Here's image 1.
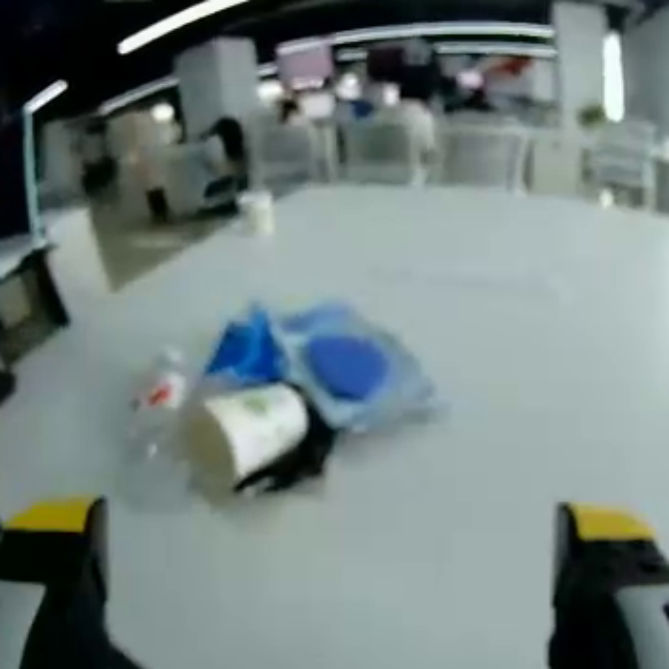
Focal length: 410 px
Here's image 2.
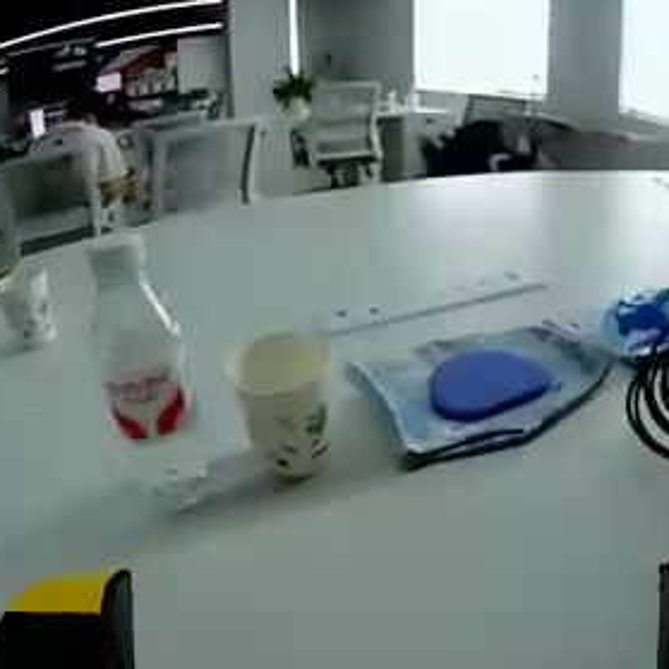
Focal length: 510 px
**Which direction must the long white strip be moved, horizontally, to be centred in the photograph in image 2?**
Left.

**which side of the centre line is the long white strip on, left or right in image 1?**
Left.

